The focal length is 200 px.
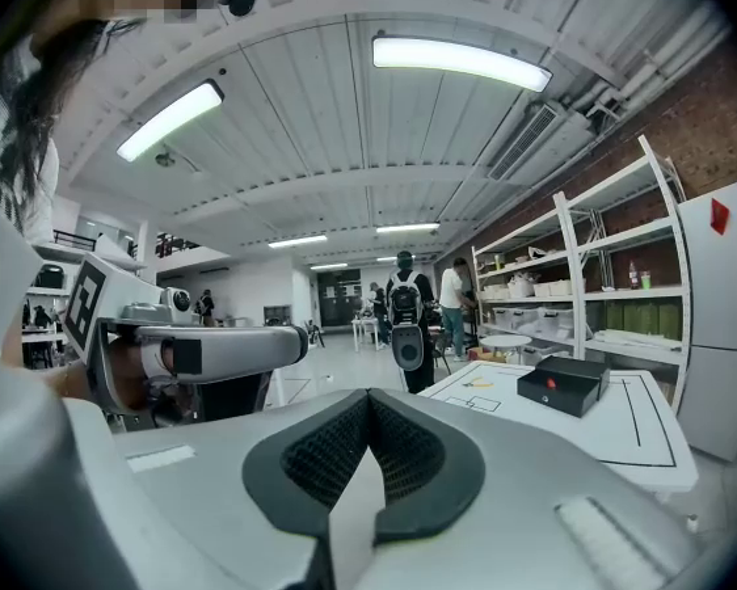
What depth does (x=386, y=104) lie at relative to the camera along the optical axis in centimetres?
136.4

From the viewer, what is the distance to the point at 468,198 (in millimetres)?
3222

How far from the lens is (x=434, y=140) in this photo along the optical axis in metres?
1.841

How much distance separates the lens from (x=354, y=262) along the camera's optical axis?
5.579 meters

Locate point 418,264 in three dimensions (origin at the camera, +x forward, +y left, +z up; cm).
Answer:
(590.9, -154.6, 93.9)

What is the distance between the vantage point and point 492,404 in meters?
0.530

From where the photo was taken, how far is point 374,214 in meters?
3.763

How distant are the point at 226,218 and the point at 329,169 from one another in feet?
7.240

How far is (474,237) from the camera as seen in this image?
4.357m

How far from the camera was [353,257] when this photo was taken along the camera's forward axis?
218.48 inches

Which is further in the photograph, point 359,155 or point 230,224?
point 230,224

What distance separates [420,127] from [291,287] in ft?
15.364

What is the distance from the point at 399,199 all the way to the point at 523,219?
2128 mm

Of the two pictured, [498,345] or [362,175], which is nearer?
[498,345]

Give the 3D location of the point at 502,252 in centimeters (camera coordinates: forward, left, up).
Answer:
(318.0, -246.4, 76.9)

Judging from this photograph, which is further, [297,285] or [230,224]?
[297,285]

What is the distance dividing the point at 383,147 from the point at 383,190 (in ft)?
3.128
